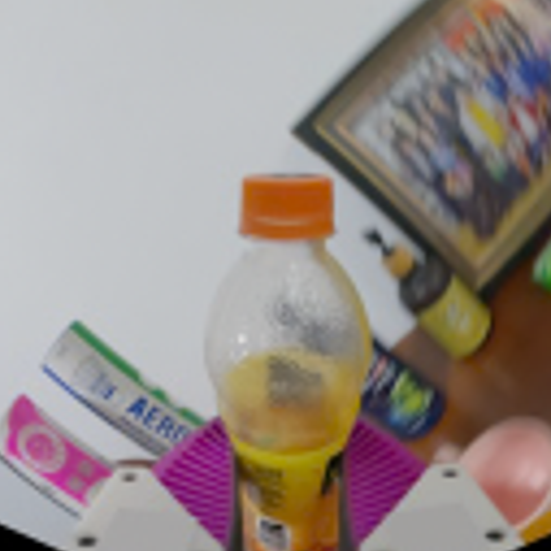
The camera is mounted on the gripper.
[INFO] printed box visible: yes
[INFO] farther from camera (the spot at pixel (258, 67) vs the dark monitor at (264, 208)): not in this picture
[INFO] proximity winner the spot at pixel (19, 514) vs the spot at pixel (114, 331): the spot at pixel (114, 331)
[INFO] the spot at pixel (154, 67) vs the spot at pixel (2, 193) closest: the spot at pixel (154, 67)
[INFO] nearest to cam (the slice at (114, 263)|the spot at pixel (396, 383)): no slice in view
